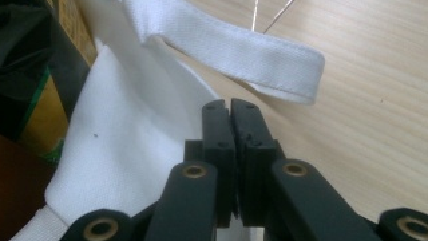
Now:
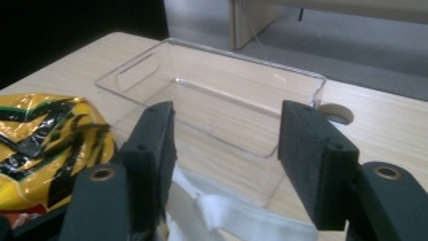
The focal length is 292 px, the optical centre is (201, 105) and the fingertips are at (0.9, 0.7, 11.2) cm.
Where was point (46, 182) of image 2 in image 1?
out of view
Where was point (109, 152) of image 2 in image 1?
out of view
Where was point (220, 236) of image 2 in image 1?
[164, 52]
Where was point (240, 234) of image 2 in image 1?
[199, 56]
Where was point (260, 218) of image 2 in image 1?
[235, 37]
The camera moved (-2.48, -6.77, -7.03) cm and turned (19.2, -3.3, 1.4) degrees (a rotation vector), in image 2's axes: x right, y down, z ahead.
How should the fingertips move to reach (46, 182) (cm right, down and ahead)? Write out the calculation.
Match in image 1: out of view, so can't triangulate
Depth by eye ~ 14.1 cm
Right of the camera = (x - centre x) * depth / focal length = (46 - 201) * 14.1 / 292 = -7.5 cm
Down from the camera = (y - centre y) * depth / focal length = (182 - 105) * 14.1 / 292 = 3.7 cm
Offset = (right, down, depth) - fingertips = (-7.5, 3.7, 14.1) - (0.9, 0.7, 11.2) = (-8.4, 3.0, 2.9) cm
Between the fingers? no
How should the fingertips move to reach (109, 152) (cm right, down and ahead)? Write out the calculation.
Match in image 1: out of view, so can't triangulate
Depth by eye ~ 15.2 cm
Right of the camera = (x - centre x) * depth / focal length = (109 - 201) * 15.2 / 292 = -4.8 cm
Down from the camera = (y - centre y) * depth / focal length = (152 - 105) * 15.2 / 292 = 2.4 cm
Offset = (right, down, depth) - fingertips = (-4.8, 2.4, 15.2) - (0.9, 0.7, 11.2) = (-5.7, 1.7, 4.0) cm
Between the fingers? no
